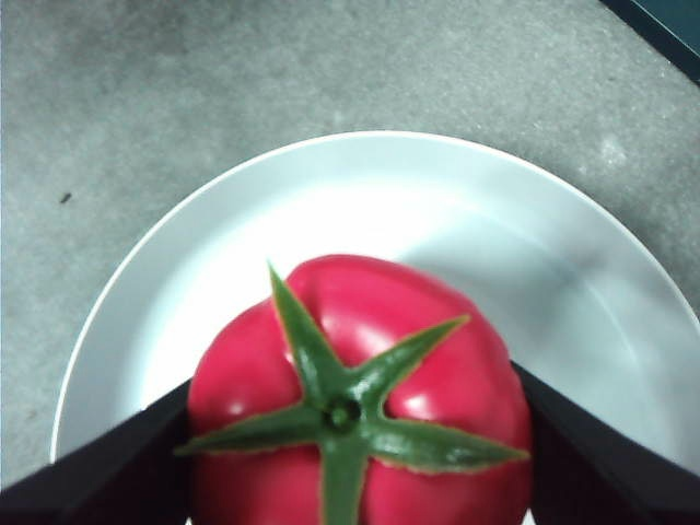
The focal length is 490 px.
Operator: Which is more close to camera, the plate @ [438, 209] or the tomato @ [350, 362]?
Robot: The tomato.
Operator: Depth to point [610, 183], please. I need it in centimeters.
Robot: Approximately 15.3 cm.
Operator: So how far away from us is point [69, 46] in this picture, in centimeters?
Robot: Approximately 19.4 cm.
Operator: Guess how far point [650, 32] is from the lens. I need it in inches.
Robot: Approximately 6.1 in.
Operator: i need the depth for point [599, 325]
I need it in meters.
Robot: Approximately 0.142 m.
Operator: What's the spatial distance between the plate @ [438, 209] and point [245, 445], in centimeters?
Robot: Approximately 9.7 cm.
